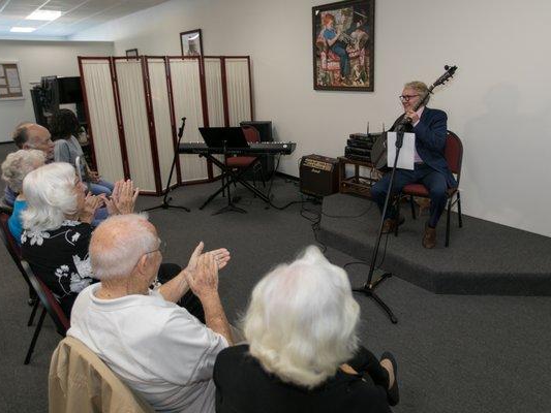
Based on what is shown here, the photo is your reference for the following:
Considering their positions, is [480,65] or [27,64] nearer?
[480,65]

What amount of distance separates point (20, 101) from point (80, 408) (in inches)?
447

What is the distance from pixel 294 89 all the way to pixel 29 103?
8261 millimetres

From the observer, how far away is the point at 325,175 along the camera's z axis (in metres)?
4.54

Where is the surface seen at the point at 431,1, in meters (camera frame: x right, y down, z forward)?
(1.36, -1.79, 3.55)

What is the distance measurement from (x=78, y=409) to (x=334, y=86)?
13.9ft

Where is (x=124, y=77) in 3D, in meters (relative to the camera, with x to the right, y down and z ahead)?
(-1.78, -1.52, 4.88)

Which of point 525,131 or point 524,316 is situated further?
point 525,131

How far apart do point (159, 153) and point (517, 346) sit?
174 inches

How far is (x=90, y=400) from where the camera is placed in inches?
42.0

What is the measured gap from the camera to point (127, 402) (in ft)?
3.32

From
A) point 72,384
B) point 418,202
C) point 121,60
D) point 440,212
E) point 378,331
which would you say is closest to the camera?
point 72,384

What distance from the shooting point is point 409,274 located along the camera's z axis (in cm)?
291

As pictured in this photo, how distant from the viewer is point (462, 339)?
229 centimetres

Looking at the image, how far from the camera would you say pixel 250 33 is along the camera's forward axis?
5788mm

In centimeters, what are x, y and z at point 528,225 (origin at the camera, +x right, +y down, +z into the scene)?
(206, 16, 330)

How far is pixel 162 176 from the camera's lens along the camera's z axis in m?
5.40

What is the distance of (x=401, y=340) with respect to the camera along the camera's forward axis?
2.31m

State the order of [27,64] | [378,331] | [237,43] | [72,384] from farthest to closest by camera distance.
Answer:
[27,64], [237,43], [378,331], [72,384]

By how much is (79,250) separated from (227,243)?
210 cm

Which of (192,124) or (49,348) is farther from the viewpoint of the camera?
(192,124)

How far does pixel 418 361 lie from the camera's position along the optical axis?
2.13 m

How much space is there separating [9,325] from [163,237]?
5.05ft
